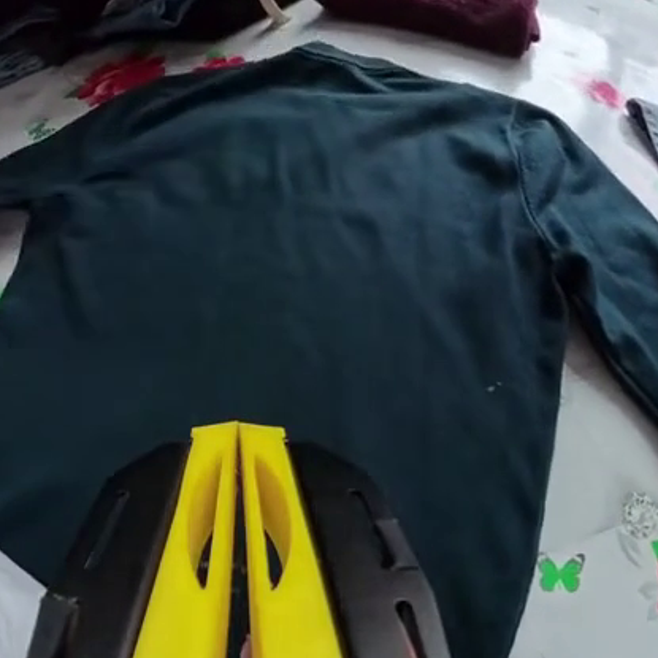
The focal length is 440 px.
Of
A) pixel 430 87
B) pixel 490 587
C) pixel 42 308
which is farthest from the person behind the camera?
pixel 430 87

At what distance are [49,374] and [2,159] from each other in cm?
39.1

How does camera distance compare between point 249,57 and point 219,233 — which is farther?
point 249,57

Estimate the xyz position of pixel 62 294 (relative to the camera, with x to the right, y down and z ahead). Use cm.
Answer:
(-24.9, -4.4, 37.8)

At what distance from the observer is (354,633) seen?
0.060 m

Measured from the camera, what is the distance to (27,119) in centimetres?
57.4

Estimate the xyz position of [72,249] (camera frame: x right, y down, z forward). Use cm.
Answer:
(-25.0, -9.1, 40.0)

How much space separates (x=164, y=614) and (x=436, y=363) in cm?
29.3

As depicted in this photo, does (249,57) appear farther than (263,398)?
Yes

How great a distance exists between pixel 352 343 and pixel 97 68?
2.097 feet

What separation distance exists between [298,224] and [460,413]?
20.6 centimetres

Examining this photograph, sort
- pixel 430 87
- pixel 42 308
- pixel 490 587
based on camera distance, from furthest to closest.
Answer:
pixel 430 87 → pixel 42 308 → pixel 490 587

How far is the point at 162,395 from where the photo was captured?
1.069 ft

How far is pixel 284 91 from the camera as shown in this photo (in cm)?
50.1

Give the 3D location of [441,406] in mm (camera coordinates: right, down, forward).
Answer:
(81, 52, 315)

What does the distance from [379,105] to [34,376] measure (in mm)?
448

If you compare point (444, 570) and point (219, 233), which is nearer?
point (444, 570)

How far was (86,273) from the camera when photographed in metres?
0.385

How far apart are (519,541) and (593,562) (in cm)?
6.6

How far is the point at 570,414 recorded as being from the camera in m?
0.316

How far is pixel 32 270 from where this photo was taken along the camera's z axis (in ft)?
1.311

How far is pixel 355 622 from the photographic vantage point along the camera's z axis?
62mm

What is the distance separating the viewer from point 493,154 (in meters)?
0.420
